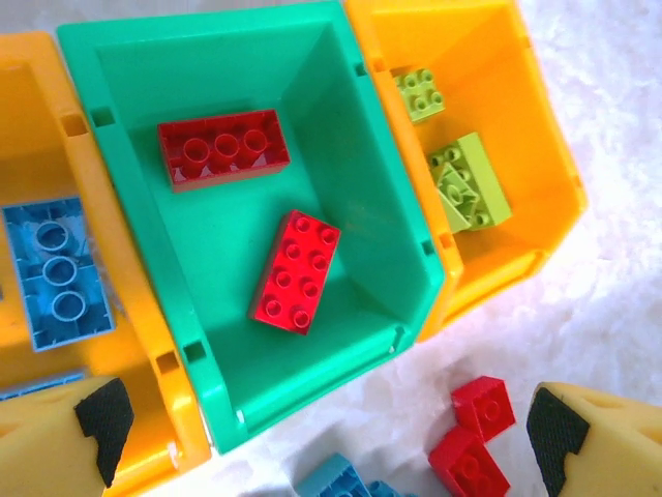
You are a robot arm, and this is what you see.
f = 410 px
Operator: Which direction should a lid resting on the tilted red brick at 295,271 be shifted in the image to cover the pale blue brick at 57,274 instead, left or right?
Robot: left
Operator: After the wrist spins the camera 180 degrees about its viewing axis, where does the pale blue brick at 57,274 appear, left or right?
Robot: right
